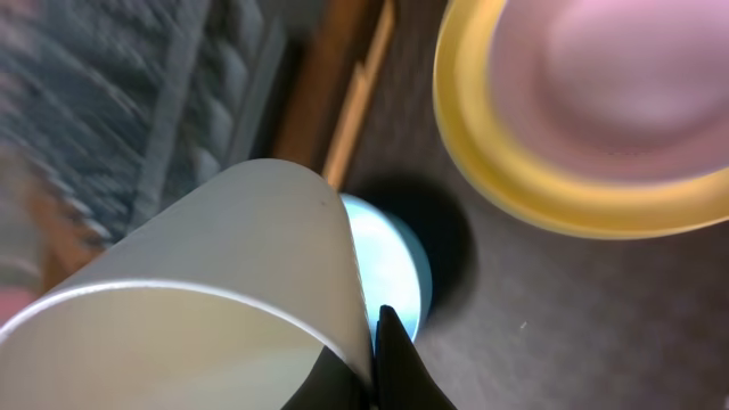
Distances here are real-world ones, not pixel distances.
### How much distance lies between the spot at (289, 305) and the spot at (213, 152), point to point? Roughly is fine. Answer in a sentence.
That's roughly 255 mm.

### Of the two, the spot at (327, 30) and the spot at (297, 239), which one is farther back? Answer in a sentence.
The spot at (327, 30) is further.

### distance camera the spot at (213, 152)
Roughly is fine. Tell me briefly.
Around 290 mm.

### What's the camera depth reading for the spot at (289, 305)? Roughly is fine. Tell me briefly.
65 mm or so.

